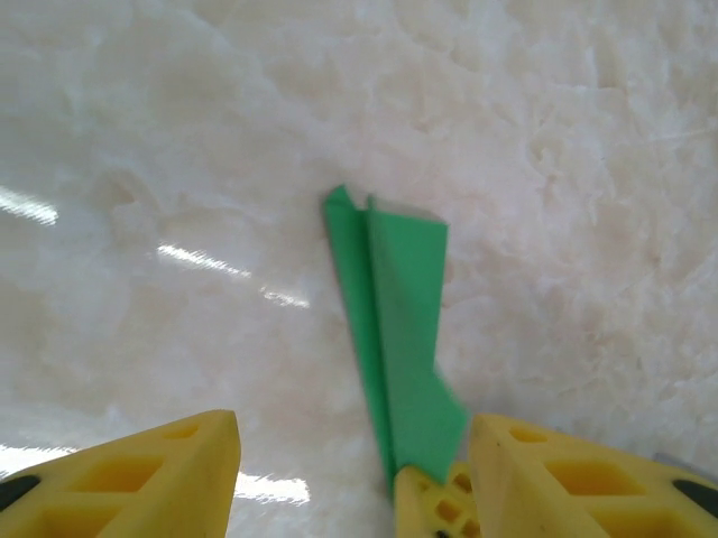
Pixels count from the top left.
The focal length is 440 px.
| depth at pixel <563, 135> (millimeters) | 276 |
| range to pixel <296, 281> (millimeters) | 203 |
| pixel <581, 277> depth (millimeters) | 296 |
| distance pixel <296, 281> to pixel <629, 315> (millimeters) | 265 |
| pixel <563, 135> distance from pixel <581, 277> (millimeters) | 95 |
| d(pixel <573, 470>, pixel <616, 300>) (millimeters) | 291 |
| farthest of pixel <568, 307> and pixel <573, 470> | pixel <568, 307> |
